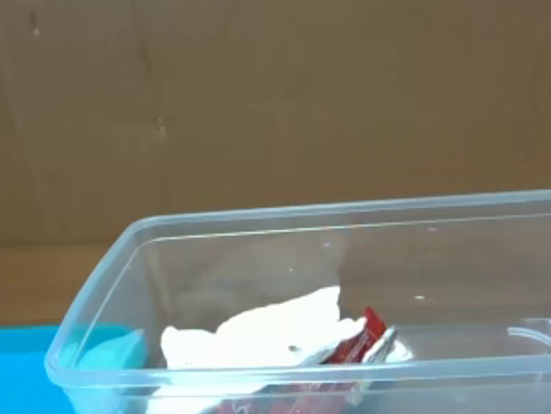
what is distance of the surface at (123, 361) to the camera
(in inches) 14.2 inches.
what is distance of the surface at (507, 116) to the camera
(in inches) 22.8 inches.
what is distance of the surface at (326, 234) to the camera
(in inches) 16.4 inches.
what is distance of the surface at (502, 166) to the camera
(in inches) 23.5 inches.
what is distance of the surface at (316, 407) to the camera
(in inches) 10.7 inches.
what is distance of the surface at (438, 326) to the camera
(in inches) 17.4 inches.
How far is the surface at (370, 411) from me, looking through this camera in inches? 10.7 inches.
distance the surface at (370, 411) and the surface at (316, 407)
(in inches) 1.0 inches.
